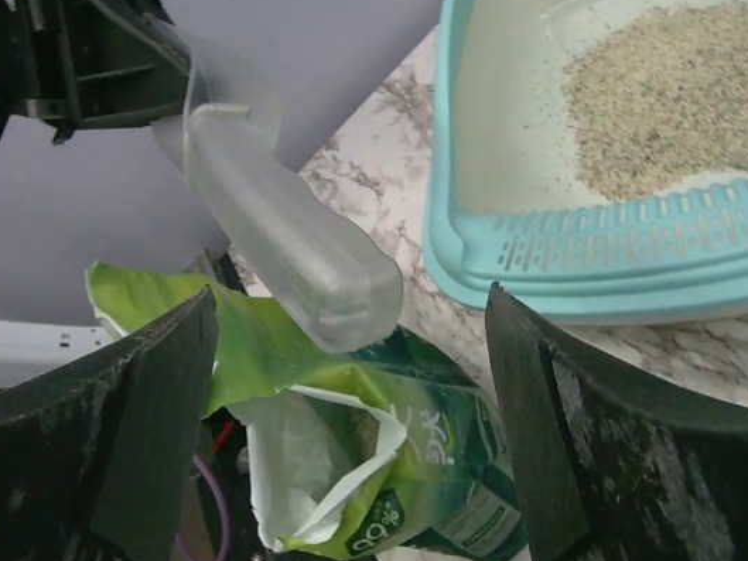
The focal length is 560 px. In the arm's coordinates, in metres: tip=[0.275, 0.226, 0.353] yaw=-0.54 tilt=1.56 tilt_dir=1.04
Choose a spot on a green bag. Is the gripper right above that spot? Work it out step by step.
Green bag: pixel (378, 452)
Spot straight below the gripper: (351, 303)
Error right in the picture ≈ -0.093 m (measured in the arm's xy plane; from this camera angle, the point appears right of the landing spot)
Error up in the picture ≈ 0.017 m (measured in the arm's xy plane; from this camera angle, the point appears below the landing spot)
Picture right, in the arm's axes = (cos(yaw), sin(yaw)) = (cos(-0.54), sin(-0.54)) = (0.858, -0.514)
Picture up, in the arm's axes = (-sin(yaw), cos(yaw)) = (0.514, 0.858)
Move = error right × picture right + error up × picture up = -0.093 × (0.858, -0.514) + 0.017 × (0.514, 0.858) = (-0.071, 0.062) m
Target = tip + move = (0.275, 0.226) + (-0.071, 0.062) = (0.204, 0.288) m
Length of the move = √((-0.071)² + 0.062²) = 0.094 m
Lined up (within 0.02 m)? 0.094 ≥ 0.02, so no
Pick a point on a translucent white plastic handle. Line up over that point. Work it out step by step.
Translucent white plastic handle: pixel (324, 270)
Spot straight below the gripper: (351, 303)
Error right in the picture ≈ 0.008 m (measured in the arm's xy plane; from this camera angle, the point appears left of the landing spot)
Error up in the picture ≈ -0.005 m (measured in the arm's xy plane; from this camera angle, the point appears above the landing spot)
Picture right, in the arm's axes = (cos(yaw), sin(yaw)) = (cos(-0.54), sin(-0.54)) = (0.858, -0.514)
Picture up, in the arm's axes = (-sin(yaw), cos(yaw)) = (0.514, 0.858)
Move = error right × picture right + error up × picture up = 0.008 × (0.858, -0.514) + (-0.005) × (0.514, 0.858) = (0.004, -0.008) m
Target = tip + move = (0.275, 0.226) + (0.004, -0.008) = (0.279, 0.218) m
Length of the move = √(0.004² + (-0.008)²) = 0.009 m
Lined up to begin with (within 0.02 m)? 0.009 < 0.02, so yes
